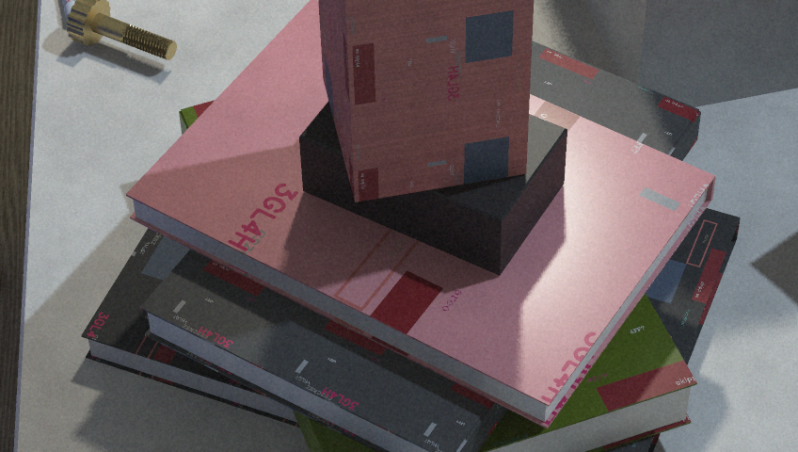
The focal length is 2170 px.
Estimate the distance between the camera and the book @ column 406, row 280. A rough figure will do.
About 34 in
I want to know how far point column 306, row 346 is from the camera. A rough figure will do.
About 34 in
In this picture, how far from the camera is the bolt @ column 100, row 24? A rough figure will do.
About 41 in
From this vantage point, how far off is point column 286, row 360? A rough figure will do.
About 33 in
